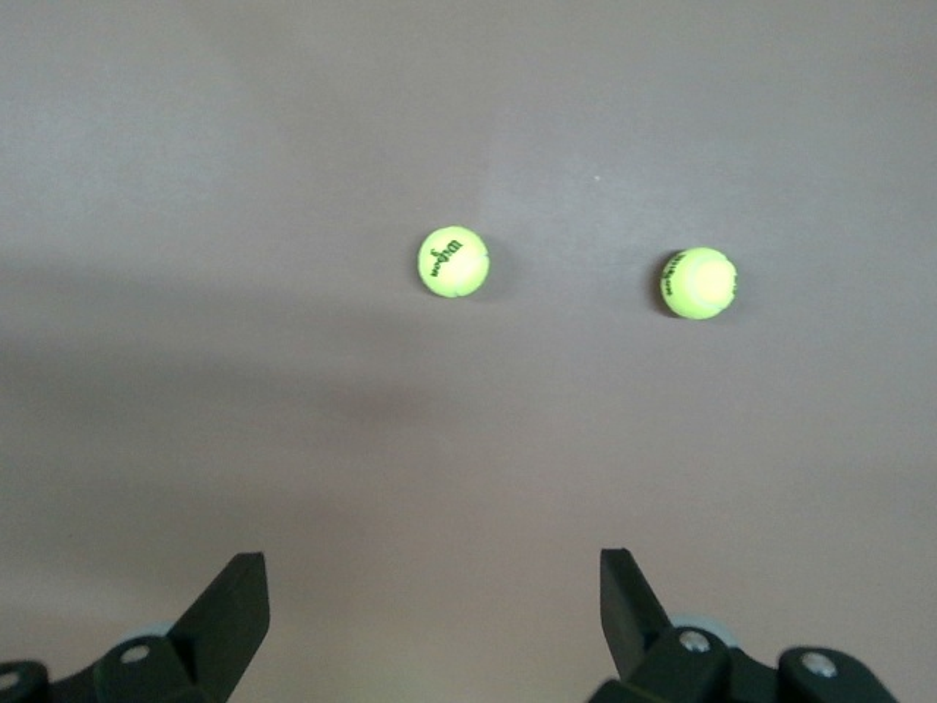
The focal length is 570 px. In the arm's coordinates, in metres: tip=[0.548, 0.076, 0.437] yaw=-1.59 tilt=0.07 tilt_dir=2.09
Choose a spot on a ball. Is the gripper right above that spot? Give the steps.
Ball: at (697, 279)
Where the gripper would land: (484, 345)
Error right in the picture ≈ 0.204 m
Error up in the picture ≈ 0.070 m
Picture right, in the arm's axes = (cos(yaw), sin(yaw)) = (cos(-1.59), sin(-1.59)) = (-0.019, -1.000)
Picture up, in the arm's axes = (-sin(yaw), cos(yaw)) = (1.000, -0.019)
Move = error right × picture right + error up × picture up = 0.204 × (-0.019, -1.000) + 0.070 × (1.000, -0.019) = (0.066, -0.205) m
New position = tip + move = (0.548, 0.076) + (0.066, -0.205) = (0.614, -0.129) m
Length of the move = √(0.066² + (-0.205)²) = 0.215 m
Lined up (within 0.02 m)? 0.215 ≥ 0.02, so no
